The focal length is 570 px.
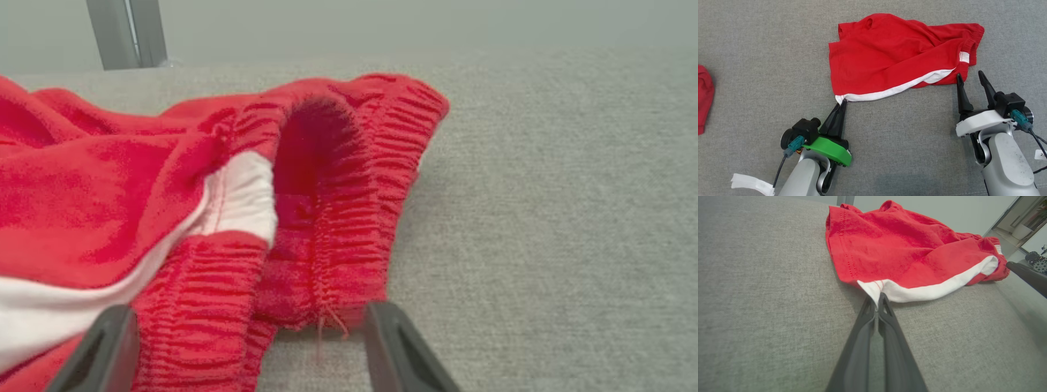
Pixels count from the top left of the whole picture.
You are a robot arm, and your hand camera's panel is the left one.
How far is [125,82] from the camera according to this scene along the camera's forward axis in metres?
0.287

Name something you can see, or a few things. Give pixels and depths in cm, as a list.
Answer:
- elastic waistband (208, 347): 10.0 cm

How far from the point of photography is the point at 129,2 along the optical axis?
1.896 feet

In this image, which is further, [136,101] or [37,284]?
[136,101]

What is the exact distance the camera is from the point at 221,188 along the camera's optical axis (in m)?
0.126

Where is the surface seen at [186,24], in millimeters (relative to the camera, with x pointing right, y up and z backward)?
(-169, 179, -599)

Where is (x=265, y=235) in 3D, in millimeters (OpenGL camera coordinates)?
(-17, -8, -116)

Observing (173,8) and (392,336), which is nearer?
(392,336)

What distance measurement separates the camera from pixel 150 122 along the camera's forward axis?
0.170m

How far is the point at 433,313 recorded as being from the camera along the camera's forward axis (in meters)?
0.154

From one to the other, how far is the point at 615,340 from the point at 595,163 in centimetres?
8.6

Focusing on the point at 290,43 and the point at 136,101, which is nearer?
the point at 136,101

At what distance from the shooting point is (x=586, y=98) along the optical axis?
0.888 ft

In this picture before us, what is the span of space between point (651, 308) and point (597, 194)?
0.168ft

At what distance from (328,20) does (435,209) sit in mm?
456

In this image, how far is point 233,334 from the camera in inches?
4.02

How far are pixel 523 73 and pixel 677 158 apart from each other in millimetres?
86

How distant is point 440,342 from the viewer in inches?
5.72
